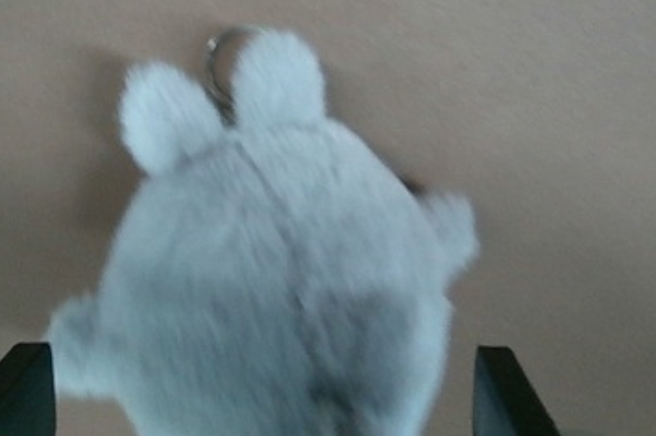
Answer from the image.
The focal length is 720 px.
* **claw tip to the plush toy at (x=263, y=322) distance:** 19 millimeters.
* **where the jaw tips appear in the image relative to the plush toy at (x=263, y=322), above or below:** Below.
